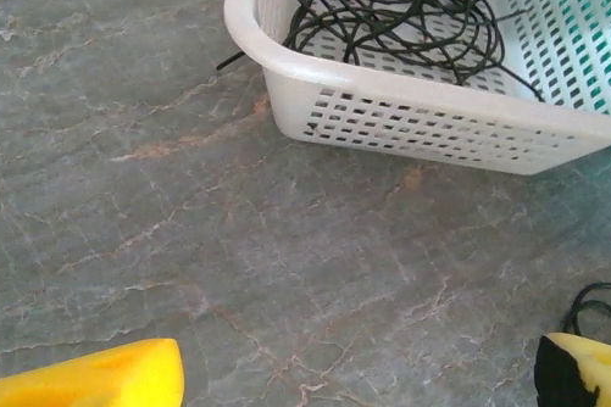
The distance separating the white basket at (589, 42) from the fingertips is 32.7 cm.
